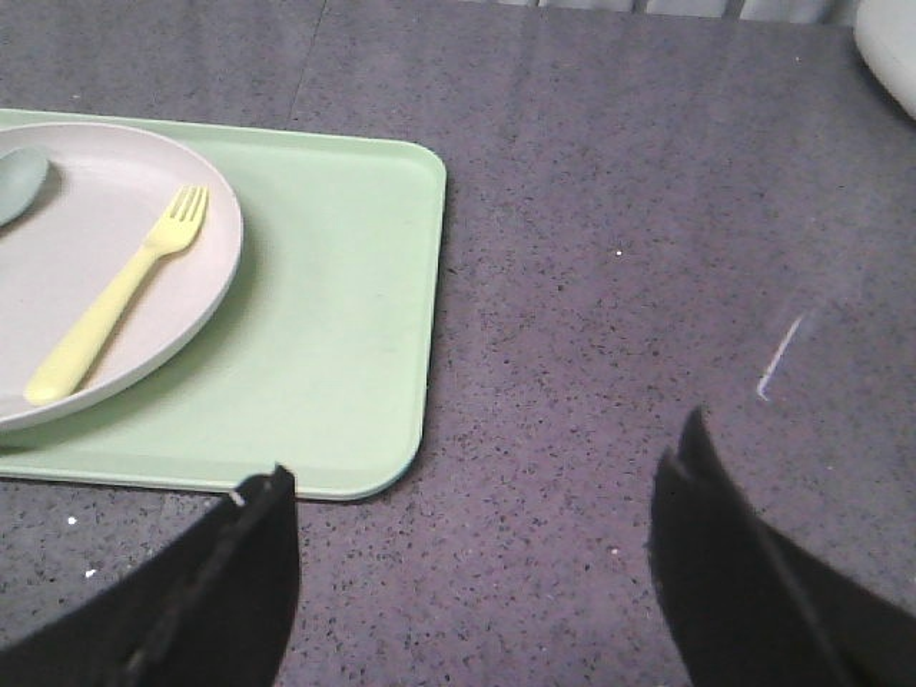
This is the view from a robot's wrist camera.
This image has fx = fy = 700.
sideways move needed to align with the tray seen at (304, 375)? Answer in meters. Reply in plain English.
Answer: The horizontal offset in the image from the tool tip to the tray seen at (304, 375) is 0.081 m left.
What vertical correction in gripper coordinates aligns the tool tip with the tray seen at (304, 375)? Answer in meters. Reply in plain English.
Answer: The TCP, moving up or down in the gripper's own frame to center on the tray seen at (304, 375), needs to go 0.078 m down.
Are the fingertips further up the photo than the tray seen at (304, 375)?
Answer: No.
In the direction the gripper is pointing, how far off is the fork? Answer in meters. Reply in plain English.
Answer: Along the tool axis, the fork sits beyond the tool tip by 0.211 m.
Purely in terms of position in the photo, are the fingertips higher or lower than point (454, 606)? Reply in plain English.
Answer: The fingertips are higher in the photo.
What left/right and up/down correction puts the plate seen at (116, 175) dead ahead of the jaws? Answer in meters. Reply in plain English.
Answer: In the plane at right angles to the fingers, the tool must move to align with the plate seen at (116, 175) by 0.215 m left and 0.004 m up.
